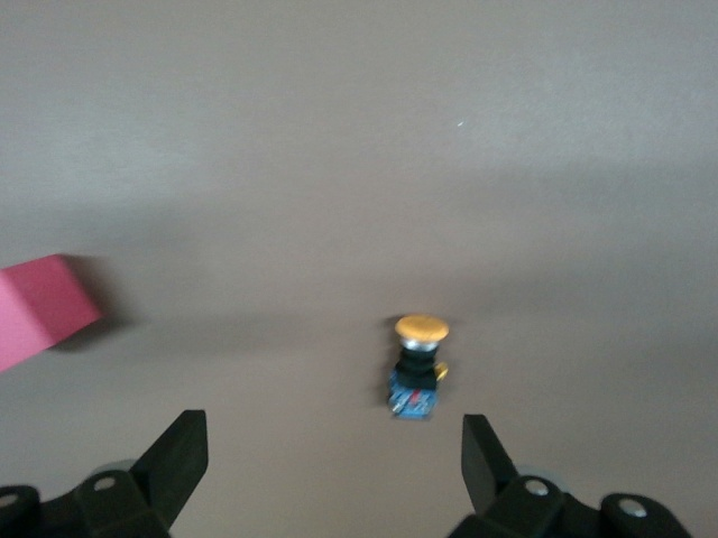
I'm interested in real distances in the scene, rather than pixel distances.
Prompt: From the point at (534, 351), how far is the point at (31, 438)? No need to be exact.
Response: 431 millimetres

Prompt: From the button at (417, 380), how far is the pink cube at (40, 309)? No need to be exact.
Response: 271 millimetres

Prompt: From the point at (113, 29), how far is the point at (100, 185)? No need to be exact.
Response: 108 millimetres

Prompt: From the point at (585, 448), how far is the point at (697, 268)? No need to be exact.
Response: 180 millimetres

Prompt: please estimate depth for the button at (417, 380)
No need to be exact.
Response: 332 millimetres

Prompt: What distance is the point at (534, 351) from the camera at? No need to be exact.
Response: 362 millimetres

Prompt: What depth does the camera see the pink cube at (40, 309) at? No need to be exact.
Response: 294 millimetres

